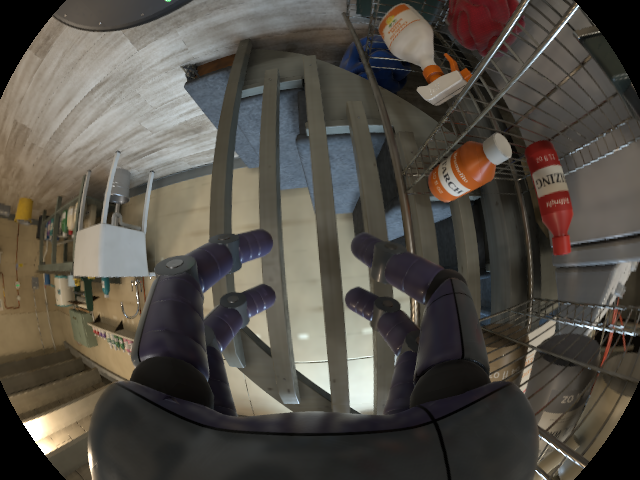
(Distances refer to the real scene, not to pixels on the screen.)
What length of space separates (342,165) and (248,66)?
50.2 centimetres

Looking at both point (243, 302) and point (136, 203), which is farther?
point (136, 203)

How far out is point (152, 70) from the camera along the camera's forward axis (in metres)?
0.48

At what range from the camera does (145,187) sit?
145.0cm

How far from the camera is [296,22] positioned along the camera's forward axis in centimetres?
46.5

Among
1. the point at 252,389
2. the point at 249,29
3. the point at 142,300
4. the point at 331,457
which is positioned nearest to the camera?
the point at 331,457

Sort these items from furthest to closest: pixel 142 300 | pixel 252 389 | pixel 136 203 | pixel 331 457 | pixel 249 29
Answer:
pixel 136 203
pixel 142 300
pixel 252 389
pixel 249 29
pixel 331 457

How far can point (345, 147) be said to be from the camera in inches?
21.18

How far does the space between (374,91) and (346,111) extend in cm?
11.1

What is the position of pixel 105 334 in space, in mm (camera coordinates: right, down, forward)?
(-2219, 977, 1195)

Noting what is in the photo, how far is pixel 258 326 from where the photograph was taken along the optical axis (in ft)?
4.22

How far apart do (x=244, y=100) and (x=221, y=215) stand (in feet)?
1.32

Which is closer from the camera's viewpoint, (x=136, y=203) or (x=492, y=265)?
(x=492, y=265)

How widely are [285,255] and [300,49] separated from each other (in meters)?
1.14

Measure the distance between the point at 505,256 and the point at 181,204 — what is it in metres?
1.89

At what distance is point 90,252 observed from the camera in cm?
78.2

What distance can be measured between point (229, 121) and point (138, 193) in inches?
71.14

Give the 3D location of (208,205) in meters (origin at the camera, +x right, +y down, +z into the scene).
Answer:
(-0.826, -0.256, 1.397)

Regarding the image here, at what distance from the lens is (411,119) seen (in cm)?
48.0

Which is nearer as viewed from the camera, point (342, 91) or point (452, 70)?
point (452, 70)

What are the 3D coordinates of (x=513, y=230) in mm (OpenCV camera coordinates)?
(463, -23, 353)

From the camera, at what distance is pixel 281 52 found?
0.53m

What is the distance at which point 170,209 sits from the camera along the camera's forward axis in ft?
4.63
